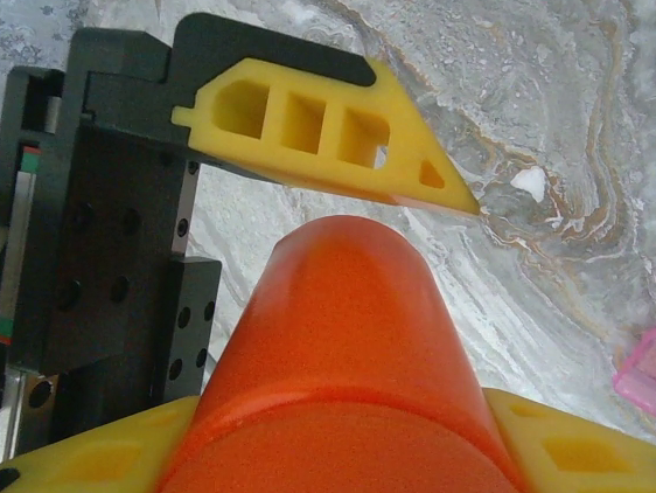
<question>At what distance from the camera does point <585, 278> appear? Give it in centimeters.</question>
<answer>Roughly 26.2 cm from the viewpoint.</answer>
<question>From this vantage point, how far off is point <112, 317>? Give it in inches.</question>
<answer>Point <112, 317> sits about 4.3 in away.</answer>
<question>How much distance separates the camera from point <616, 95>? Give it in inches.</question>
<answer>Close to 9.7 in.</answer>
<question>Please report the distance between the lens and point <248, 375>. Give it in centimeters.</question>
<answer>It's 7.0 cm away.</answer>
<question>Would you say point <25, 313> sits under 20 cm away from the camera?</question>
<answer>Yes</answer>
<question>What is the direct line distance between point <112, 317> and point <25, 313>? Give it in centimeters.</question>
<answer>Close to 2.0 cm.</answer>
